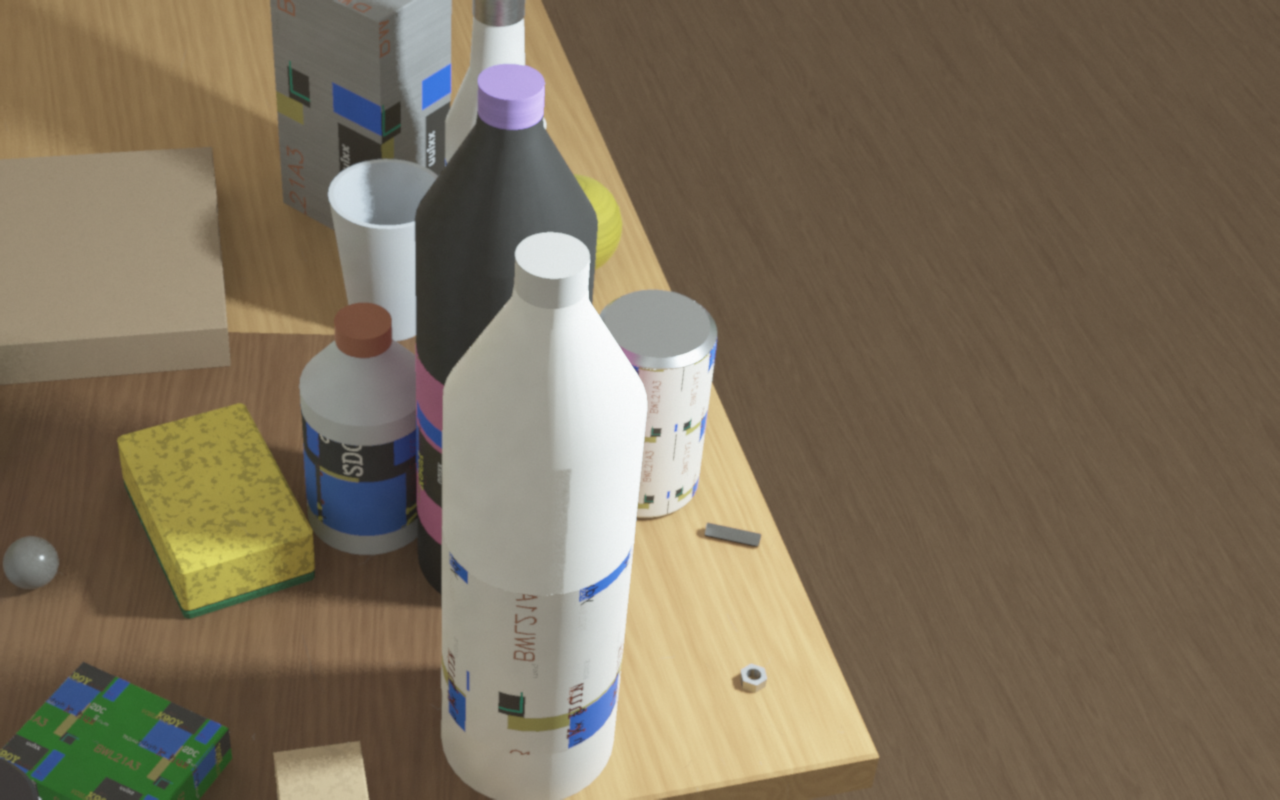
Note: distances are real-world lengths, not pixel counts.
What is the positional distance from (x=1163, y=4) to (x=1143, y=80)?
0.827ft

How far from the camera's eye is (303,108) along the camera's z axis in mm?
1233

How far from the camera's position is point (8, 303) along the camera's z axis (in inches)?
45.48

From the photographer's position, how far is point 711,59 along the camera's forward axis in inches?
116.37

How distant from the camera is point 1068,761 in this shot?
1998 millimetres

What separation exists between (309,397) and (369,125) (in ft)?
0.836

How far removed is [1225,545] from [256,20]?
1336mm

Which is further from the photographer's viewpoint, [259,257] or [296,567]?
[259,257]

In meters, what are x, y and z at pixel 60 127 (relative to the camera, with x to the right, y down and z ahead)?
(-0.407, -0.191, 1.348)

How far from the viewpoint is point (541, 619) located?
33.82 inches

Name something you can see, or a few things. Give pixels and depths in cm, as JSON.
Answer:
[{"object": "ball", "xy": [30, 562], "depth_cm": 101.4}, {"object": "can", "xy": [672, 388], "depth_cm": 103.5}]

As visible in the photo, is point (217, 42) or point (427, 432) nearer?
point (427, 432)

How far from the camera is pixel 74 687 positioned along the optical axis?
3.127 feet

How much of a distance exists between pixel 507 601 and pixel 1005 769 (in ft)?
4.093

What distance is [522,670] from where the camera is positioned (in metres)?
0.883

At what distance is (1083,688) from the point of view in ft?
6.801

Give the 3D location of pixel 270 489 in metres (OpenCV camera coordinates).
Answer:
(-0.202, 0.049, 1.047)

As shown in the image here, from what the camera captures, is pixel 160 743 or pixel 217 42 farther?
pixel 217 42
